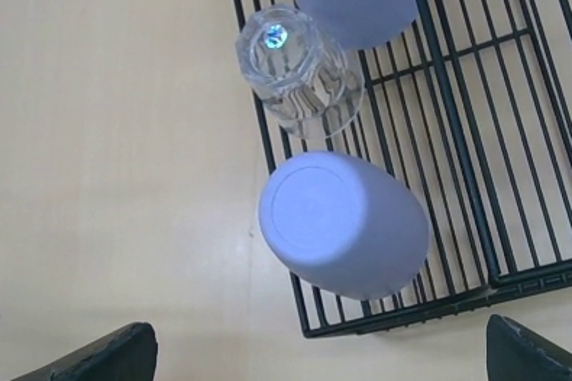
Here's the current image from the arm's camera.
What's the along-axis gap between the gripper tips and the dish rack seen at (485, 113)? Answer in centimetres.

32.1

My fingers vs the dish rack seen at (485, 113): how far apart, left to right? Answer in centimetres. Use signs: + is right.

+13.0

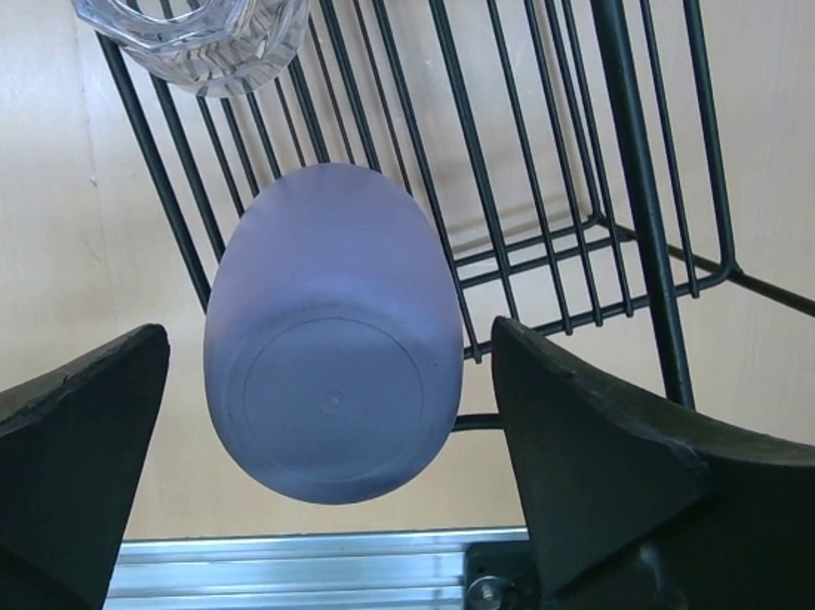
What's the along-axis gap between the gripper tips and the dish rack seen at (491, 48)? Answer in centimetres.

22.6

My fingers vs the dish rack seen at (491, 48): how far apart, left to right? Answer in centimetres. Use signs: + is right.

+8.8

